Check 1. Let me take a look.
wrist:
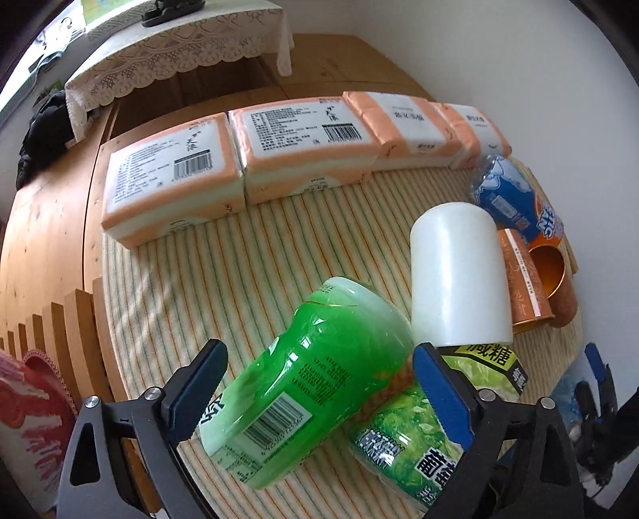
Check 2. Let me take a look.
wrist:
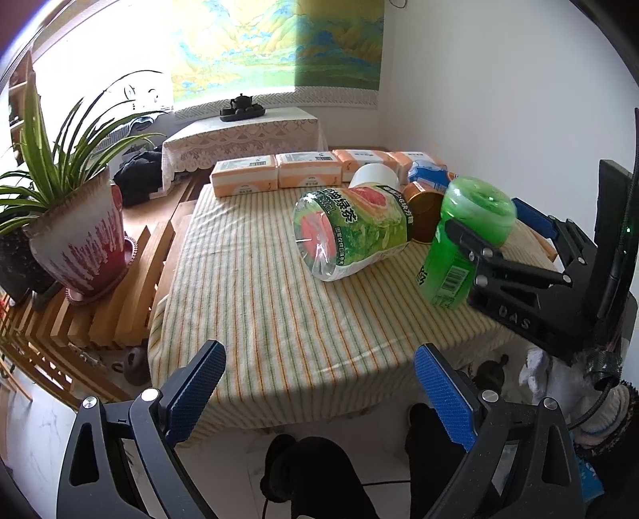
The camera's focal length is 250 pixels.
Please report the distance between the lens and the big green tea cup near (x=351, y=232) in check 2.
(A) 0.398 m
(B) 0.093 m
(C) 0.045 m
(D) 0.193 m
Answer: (D) 0.193 m
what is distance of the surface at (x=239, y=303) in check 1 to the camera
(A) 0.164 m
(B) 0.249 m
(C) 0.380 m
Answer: (A) 0.164 m
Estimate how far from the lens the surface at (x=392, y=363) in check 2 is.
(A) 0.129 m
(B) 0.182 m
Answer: (B) 0.182 m
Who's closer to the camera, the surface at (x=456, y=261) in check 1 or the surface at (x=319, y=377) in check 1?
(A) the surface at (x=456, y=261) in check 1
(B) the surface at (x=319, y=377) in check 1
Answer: (B) the surface at (x=319, y=377) in check 1
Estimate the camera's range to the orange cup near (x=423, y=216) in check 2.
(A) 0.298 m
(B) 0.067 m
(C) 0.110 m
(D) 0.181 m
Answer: (A) 0.298 m
